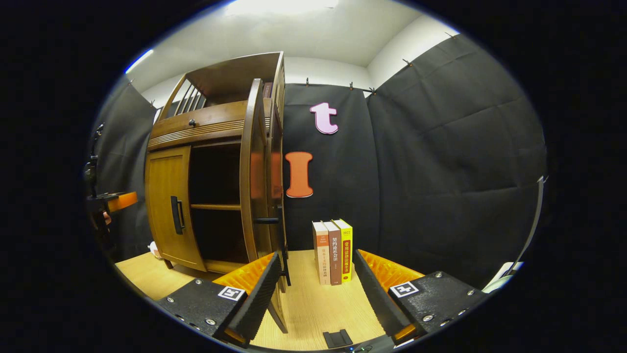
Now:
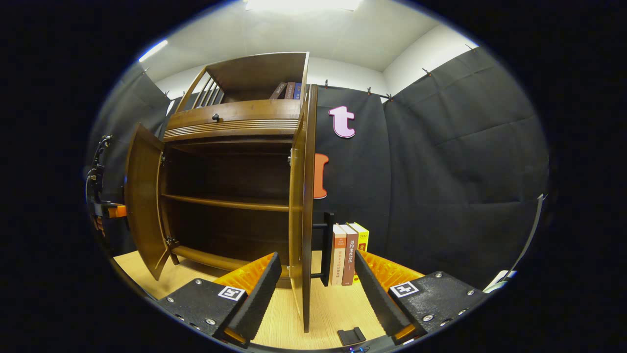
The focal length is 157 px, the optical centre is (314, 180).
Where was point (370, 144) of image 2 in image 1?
[354, 139]
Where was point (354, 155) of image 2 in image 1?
[339, 150]
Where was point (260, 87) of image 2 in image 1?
[238, 89]
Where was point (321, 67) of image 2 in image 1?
[304, 66]
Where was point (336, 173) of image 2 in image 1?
[321, 170]
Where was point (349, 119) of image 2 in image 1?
[331, 115]
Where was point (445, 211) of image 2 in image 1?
[436, 202]
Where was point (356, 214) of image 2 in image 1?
[345, 211]
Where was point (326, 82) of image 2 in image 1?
[307, 80]
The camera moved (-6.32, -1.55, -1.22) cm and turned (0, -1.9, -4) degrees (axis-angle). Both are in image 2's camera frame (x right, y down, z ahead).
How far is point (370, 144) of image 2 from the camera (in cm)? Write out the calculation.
Same point in image 1: (354, 139)
Lens distortion: too large to triangulate
Estimated depth: about 106.3 cm
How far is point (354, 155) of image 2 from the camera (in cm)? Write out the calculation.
Same point in image 1: (339, 150)
Lens distortion: small
With the camera's turn undone = (339, 150) rotated by (0, 1.9, 4) degrees = (346, 152)
Disparity in x = 346 - 354 = -8 px, too small to triangulate
Estimated depth: about 104.9 cm
